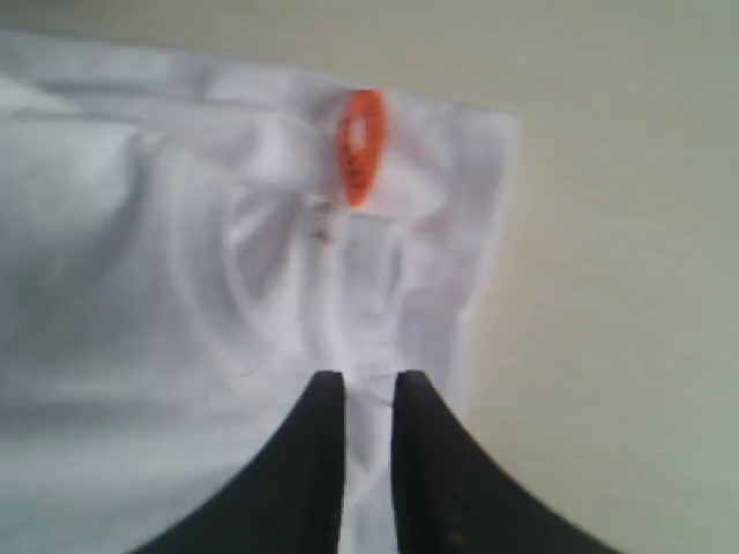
Checking: how far is the spot at <442, 216> from my camera right now? Approximately 21.9cm.
Estimate the camera's range to the spot at <169, 381>. Somewhere near 21.1cm.
Which is further off, the spot at <467, 484> or the spot at <694, 217>? Looks like the spot at <694, 217>.
Please tell me the depth of the tag @ <360, 149> as seen from the camera. Depth: 21.6cm.
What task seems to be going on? The robot seems to be handling or folding a white cloth on a flat surface.
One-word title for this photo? Laundry
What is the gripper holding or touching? White fabric
